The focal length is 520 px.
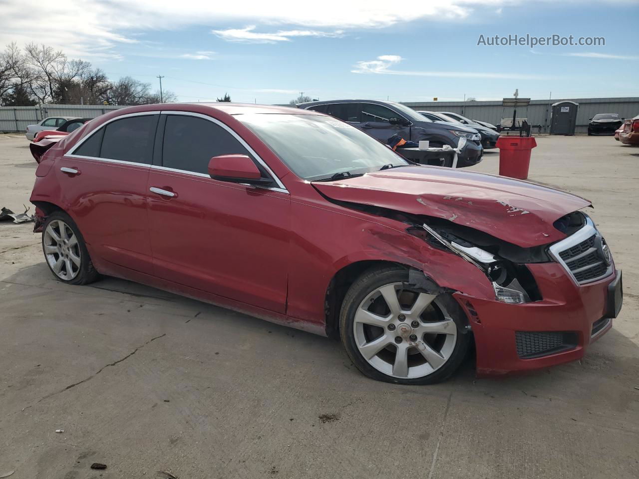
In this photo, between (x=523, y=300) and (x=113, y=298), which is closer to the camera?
(x=523, y=300)

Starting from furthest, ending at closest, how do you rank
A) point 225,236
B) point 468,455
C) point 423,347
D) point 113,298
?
point 113,298
point 225,236
point 423,347
point 468,455

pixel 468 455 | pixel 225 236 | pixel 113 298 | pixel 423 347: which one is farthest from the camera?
pixel 113 298

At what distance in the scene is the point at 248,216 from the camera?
3.37 metres

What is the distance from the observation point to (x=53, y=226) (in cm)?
477

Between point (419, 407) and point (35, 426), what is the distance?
195 centimetres

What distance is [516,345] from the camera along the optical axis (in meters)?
2.72

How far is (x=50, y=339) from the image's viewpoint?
11.8ft

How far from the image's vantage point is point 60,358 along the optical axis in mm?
3342

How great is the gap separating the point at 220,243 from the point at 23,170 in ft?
44.6

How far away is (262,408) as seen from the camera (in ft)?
9.10

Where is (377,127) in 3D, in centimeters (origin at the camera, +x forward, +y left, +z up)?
(1153, -127, 247)

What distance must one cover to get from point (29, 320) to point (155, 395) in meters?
1.65

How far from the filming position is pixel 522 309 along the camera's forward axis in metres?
2.65

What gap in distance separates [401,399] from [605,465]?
983 millimetres

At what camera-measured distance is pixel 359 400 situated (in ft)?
9.32

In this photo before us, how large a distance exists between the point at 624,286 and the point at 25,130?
4609 centimetres

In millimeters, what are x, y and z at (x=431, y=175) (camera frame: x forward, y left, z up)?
(3602, -767, 437)

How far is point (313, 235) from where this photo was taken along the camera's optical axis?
3.11m

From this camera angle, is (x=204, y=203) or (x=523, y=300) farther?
(x=204, y=203)

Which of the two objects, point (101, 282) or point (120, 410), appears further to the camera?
point (101, 282)

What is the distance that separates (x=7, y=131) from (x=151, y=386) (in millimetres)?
46363

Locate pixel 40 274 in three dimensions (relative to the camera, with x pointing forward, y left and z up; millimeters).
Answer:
(5070, 2702, -340)
